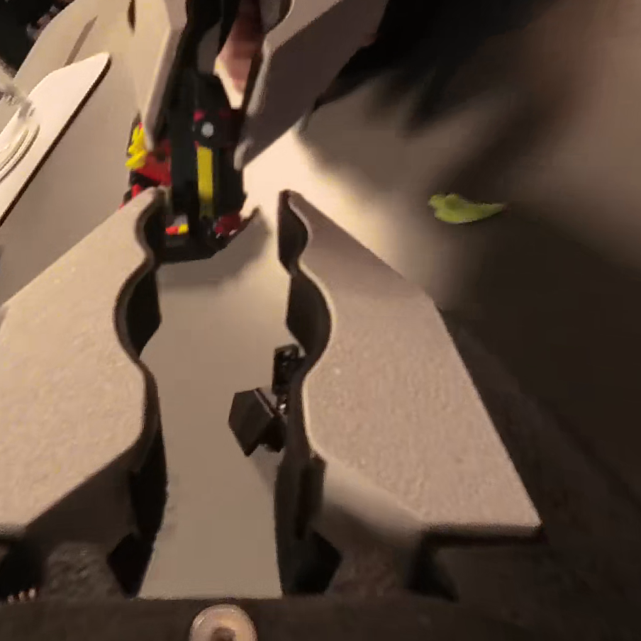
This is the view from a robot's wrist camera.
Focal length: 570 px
the white board at (21,141) camera depth: 45.5 centimeters.
est. distance the spot at (315,587) to the white board at (21,141): 46.0 centimeters.
the spot at (387,520) range from camera: 7.0 centimeters.
the spot at (59,84) depth: 49.9 centimeters.
the spot at (315,587) range from camera: 15.2 centimeters.
the spot at (457,537) z-depth: 7.0 centimeters.
the spot at (116,171) depth: 33.6 centimeters.
d(the spot at (457,537), the spot at (387,520)): 0.8 centimeters.
